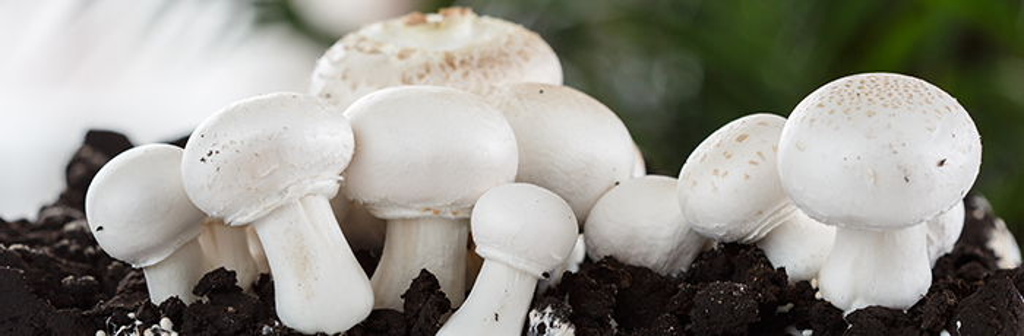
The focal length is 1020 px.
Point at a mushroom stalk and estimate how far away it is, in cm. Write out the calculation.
Position in the image: (876, 268)
Endpoints: (818, 279), (928, 259)
Size in pixels = sqrt((928 - 818)^2 + (279 - 259)^2) = 112 px
Actual size ≈ 2.2 cm
Depth = focal length * actual size / size in pixels = 1020 * 2.2 / 112 = 20.0 cm
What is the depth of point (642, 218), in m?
0.230
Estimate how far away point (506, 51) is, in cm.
28.8
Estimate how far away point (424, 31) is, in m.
0.303
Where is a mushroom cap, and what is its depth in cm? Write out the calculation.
Position in the image: (435, 57)
Endpoints: (318, 63), (549, 48)
Size in pixels = sqrt((549 - 318)^2 + (63 - 48)^2) = 231 px
Actual size ≈ 6.5 cm
Depth = focal length * actual size / size in pixels = 1020 * 6.5 / 231 = 28.7 cm
